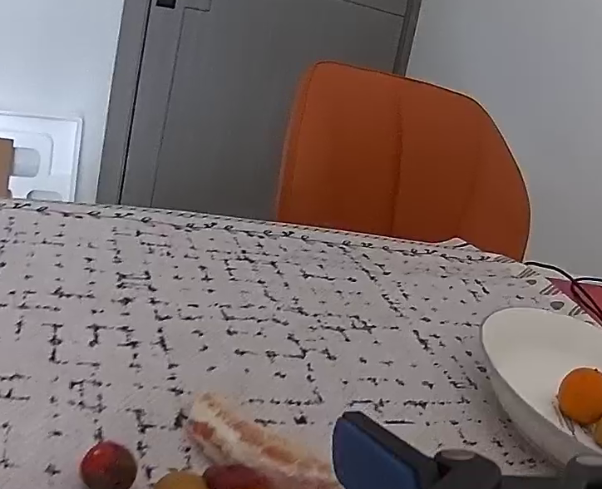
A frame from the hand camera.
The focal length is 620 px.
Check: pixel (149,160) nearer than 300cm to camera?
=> Yes.
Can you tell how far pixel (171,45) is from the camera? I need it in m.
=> 1.667m.
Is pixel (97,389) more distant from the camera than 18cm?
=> Yes.
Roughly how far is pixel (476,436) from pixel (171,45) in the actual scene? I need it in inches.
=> 60.6in.
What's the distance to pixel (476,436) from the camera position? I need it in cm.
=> 36.9cm.
